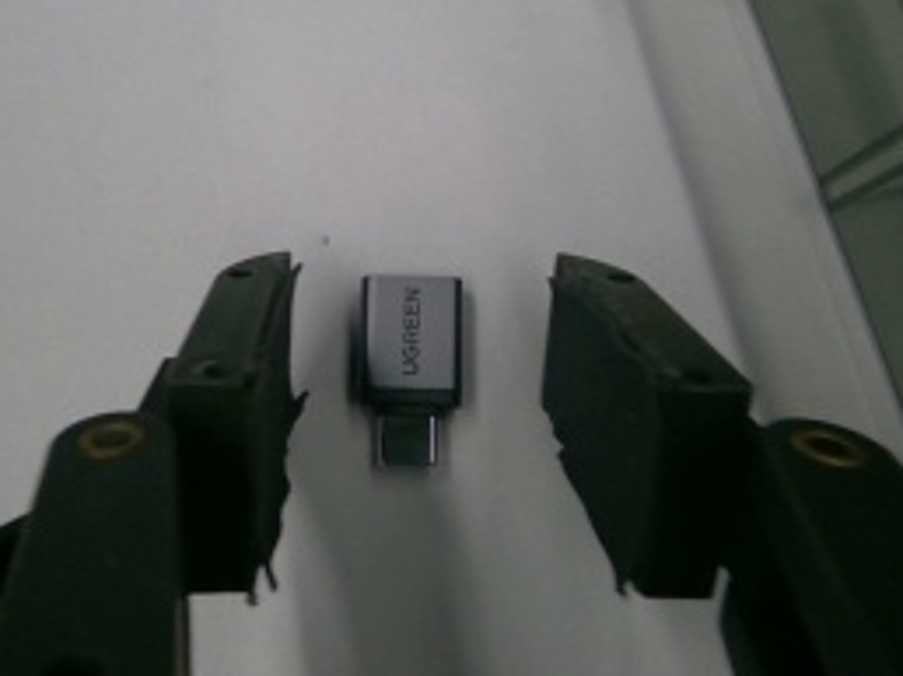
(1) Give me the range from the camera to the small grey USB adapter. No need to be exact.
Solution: approximately 11 centimeters
